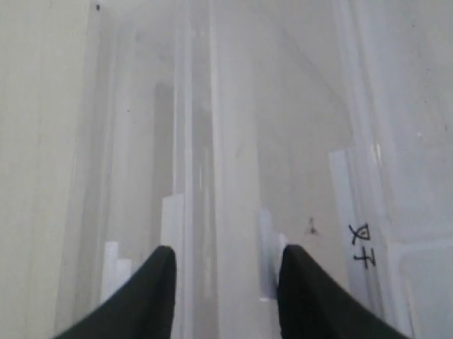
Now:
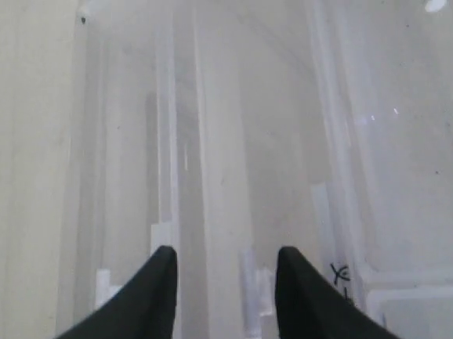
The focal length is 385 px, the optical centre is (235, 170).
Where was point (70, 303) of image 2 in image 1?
[87, 284]
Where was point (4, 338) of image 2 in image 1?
[25, 314]
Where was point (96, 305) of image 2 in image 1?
[111, 288]
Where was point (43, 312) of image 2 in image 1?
[62, 292]
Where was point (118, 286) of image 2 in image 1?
[132, 271]
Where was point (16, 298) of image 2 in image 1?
[37, 276]
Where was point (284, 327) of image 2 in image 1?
on the gripper
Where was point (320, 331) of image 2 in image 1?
on the gripper
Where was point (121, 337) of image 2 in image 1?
on the gripper
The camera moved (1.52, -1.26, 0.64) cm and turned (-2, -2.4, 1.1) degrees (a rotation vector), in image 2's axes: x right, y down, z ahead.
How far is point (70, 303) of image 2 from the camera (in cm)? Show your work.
Same point in image 1: (87, 284)
Lens distortion: small
Corrected for the turn = (87, 284) rotated by (2, 2.4, -1.1) degrees = (109, 271)
Disparity in x = 109 - 70 = 39 px
Pixels from centre = 109 - 235 = -126 px
Depth = (focal length · move right - pixels from centre · move ahead) / disparity = (385 · 1.52 - (-126) · 0.64) / 39 = (585.2 - (-80.64)) / 39 = 665.84 / 39 = 17.1 cm
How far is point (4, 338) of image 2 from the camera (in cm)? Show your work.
Same point in image 1: (25, 314)
Lens distortion: small
Corrected for the turn = (25, 314) rotated by (2, 2.4, -1.1) degrees = (50, 300)
Disparity in x = 50 - 4 = 46 px
Pixels from centre = 50 - 235 = -185 px
Depth = (focal length · move right - pixels from centre · move ahead) / disparity = (385 · 1.52 - (-185) · 0.64) / 46 = (585.2 - (-118.4)) / 46 = 703.6 / 46 = 15.3 cm
